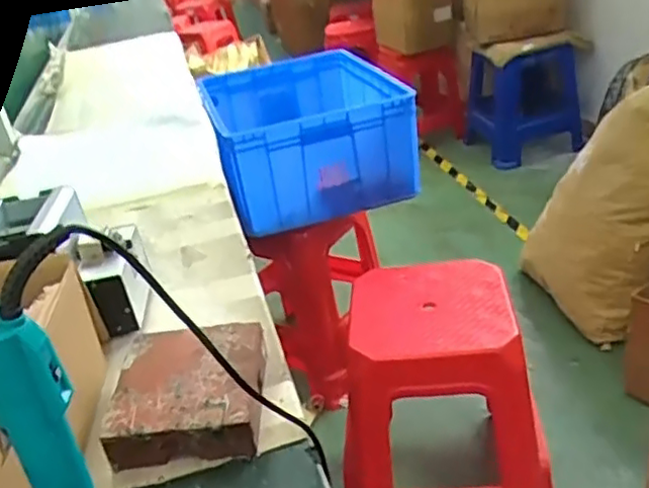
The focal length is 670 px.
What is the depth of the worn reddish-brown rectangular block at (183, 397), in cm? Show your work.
Opposite edges: (103, 415), (260, 415)
Actual size ≈ 14.6 cm
Apparent size = 260 - 103 = 157 px
Depth = focal length * actual size / apparent size = 670 * 14.6 / 157 = 62.3 cm
